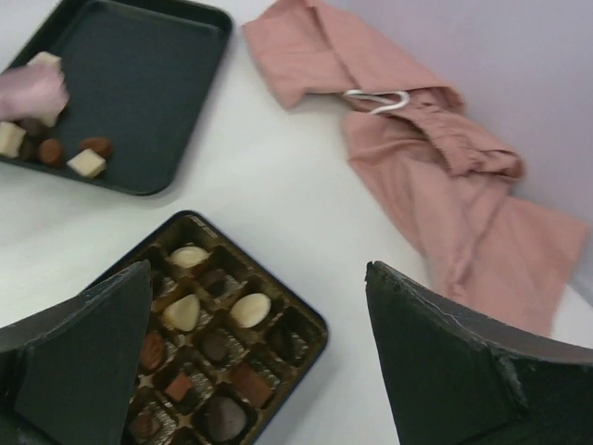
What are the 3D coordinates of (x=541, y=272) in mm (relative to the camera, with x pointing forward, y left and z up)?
(475, -276, -56)

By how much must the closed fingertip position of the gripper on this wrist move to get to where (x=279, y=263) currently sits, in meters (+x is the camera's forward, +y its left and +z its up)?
(0.278, 0.004, -0.027)

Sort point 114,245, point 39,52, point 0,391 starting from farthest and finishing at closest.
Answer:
1. point 39,52
2. point 114,245
3. point 0,391

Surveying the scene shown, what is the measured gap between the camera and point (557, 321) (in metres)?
0.461

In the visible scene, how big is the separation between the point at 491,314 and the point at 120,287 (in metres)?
0.388

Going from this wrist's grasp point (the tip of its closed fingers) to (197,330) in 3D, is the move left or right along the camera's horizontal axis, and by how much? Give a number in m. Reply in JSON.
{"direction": "left", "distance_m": 0.069}

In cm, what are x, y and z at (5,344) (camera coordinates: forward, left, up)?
(6.9, 5.4, -2.3)

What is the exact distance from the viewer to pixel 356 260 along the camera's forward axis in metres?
0.448

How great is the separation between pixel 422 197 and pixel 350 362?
0.193m

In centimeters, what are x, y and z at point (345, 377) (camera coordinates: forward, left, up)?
(38.2, -4.5, -14.7)

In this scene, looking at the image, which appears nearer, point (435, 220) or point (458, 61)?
point (435, 220)

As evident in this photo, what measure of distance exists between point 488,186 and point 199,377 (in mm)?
401

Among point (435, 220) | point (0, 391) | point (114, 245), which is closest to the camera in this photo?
point (0, 391)

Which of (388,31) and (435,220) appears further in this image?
(388,31)

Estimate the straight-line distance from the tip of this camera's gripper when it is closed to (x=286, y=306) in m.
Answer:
0.211

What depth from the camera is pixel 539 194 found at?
51.2cm

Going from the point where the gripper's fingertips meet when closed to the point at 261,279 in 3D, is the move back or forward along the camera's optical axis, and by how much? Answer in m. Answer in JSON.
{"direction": "forward", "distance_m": 0.211}

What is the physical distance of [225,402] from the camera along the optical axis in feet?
1.065

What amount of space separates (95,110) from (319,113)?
0.288 metres

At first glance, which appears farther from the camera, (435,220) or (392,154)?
(392,154)

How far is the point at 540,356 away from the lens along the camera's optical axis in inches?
2.53

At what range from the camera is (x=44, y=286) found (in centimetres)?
36.2

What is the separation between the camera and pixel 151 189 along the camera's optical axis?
1.367 ft

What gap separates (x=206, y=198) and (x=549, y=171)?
0.400 meters

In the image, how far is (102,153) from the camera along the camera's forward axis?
437 mm

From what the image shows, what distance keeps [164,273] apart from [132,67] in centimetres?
31.4

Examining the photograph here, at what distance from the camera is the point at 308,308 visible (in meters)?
0.351
